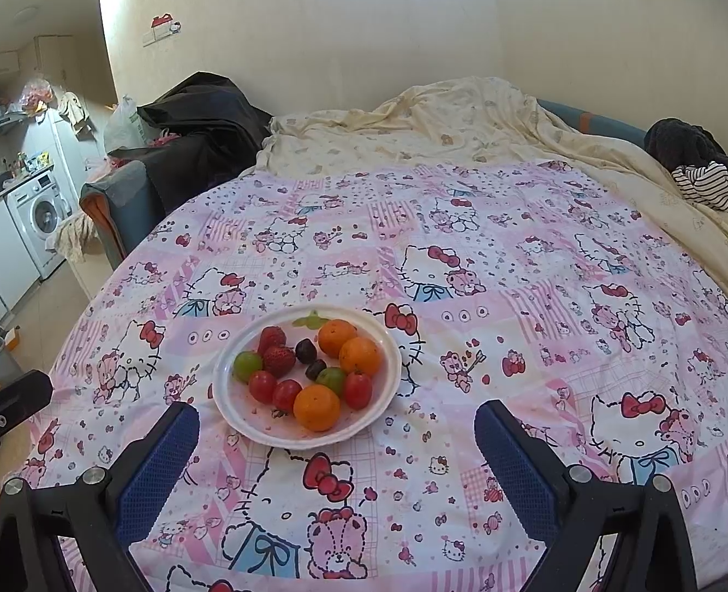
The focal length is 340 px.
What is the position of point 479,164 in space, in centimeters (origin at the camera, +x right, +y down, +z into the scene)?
(35.8, -39.9, 92.9)

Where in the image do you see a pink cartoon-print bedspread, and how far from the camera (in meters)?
(514, 327), 0.358 meters

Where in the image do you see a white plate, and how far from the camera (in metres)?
(387, 377), 0.332 metres

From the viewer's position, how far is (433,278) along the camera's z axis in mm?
457

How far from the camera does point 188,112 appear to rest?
1.03 m

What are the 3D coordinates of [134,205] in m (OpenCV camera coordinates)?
(-0.467, -0.193, 0.558)

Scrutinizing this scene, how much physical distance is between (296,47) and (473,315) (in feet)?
5.29

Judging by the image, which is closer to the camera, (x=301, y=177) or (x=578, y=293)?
(x=578, y=293)

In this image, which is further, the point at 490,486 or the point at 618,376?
the point at 618,376

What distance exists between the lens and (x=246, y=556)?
0.18m

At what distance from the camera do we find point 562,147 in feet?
3.02

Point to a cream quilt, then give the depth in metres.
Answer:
(459, 120), 1.259 metres

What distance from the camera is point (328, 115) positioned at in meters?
1.44

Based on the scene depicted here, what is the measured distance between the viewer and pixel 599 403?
0.27 m

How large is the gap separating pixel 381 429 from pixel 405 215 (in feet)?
1.39

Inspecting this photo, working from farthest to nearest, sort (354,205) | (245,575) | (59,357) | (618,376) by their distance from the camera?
(354,205) > (59,357) > (618,376) > (245,575)

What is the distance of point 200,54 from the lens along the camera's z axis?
1.21 m

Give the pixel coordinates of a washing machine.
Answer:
[42,218]

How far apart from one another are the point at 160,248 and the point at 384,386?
46.3 cm

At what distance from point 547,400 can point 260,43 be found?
179.0cm

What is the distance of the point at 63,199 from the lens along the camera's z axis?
6.326ft
